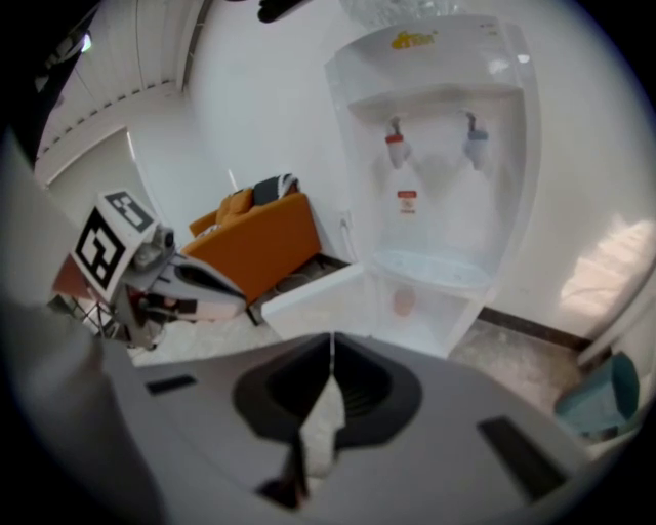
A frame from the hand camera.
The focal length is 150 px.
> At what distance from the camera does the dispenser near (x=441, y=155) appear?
178 millimetres.
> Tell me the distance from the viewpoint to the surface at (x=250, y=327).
764 millimetres.
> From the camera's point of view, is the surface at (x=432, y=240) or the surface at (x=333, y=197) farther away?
The surface at (x=333, y=197).
